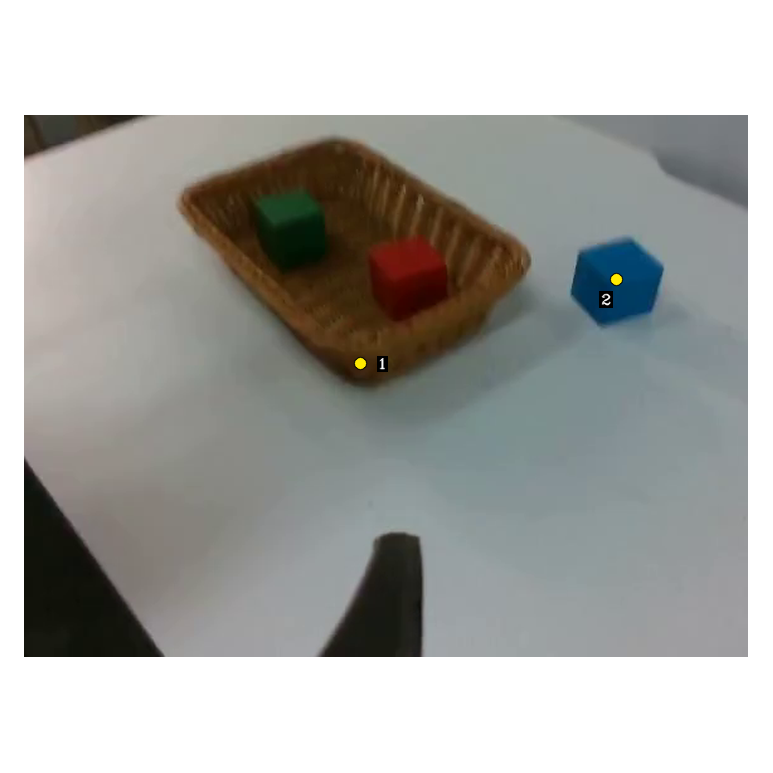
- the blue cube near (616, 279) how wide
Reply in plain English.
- My estimate is 3.0 in.
